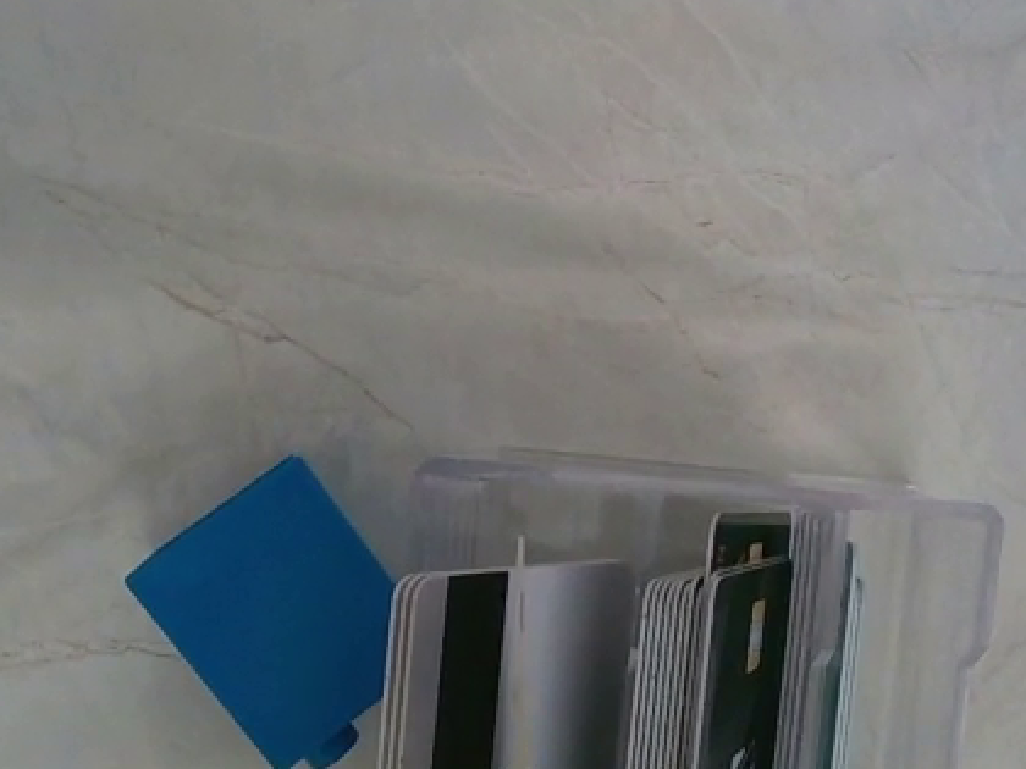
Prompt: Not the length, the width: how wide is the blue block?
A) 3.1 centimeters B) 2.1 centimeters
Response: A

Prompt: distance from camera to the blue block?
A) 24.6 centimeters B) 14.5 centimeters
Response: B

